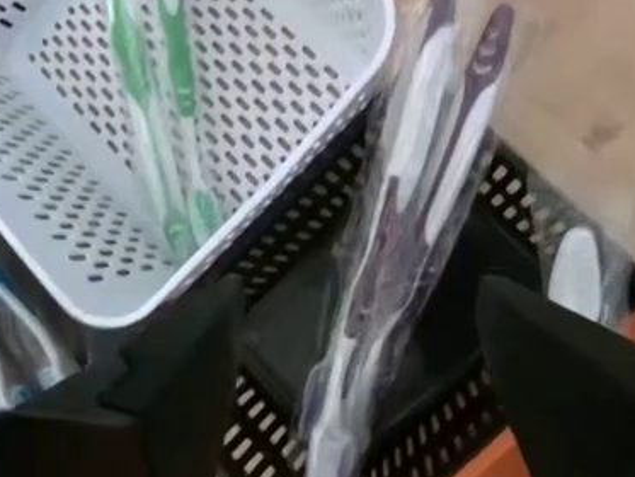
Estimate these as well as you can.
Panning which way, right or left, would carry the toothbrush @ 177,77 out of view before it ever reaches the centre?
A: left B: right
B

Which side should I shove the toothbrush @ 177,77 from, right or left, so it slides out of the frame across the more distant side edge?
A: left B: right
A

